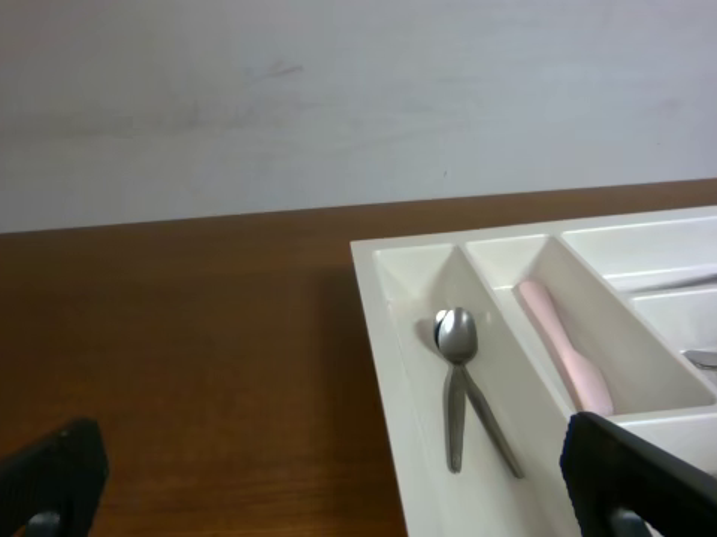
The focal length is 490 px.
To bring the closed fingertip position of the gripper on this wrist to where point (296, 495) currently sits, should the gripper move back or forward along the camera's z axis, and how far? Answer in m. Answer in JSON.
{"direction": "forward", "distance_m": 0.177}

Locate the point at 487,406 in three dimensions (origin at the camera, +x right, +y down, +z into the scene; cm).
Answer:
(8.5, 9.2, 32.5)

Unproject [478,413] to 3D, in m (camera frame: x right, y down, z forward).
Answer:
(0.079, 0.096, 0.322)

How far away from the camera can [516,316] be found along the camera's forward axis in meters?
0.406

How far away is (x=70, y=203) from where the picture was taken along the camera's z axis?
0.600 m

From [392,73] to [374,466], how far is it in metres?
0.430

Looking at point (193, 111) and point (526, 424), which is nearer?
point (526, 424)

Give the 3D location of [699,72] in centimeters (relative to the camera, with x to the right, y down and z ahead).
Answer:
(39.5, -22.8, 57.5)

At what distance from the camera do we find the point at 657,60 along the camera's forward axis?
0.565 meters

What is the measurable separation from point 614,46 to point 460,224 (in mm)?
261

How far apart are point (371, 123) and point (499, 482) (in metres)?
0.424

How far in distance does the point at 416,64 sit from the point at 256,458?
44.7cm

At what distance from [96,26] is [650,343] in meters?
0.592

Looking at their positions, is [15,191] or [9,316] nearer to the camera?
[9,316]

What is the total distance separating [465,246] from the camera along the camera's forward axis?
418 millimetres

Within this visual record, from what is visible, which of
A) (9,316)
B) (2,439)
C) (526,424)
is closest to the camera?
(526,424)

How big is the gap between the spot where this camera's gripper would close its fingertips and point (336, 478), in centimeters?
20.7

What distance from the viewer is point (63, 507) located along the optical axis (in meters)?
0.080

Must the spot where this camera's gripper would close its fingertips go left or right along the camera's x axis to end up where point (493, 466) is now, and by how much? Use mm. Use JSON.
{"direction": "right", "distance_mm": 85}

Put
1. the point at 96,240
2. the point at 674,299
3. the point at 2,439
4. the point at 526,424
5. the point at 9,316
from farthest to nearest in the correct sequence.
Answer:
the point at 96,240 → the point at 9,316 → the point at 674,299 → the point at 2,439 → the point at 526,424

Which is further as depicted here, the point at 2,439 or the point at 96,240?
the point at 96,240

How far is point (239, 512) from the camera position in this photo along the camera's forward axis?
264 millimetres

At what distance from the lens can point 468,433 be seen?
311 millimetres

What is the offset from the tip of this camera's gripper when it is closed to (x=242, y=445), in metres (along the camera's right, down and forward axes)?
(-0.069, 0.079, 0.210)

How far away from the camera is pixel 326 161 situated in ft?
1.962

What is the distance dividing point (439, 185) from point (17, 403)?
49.8 cm

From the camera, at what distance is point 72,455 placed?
0.269ft
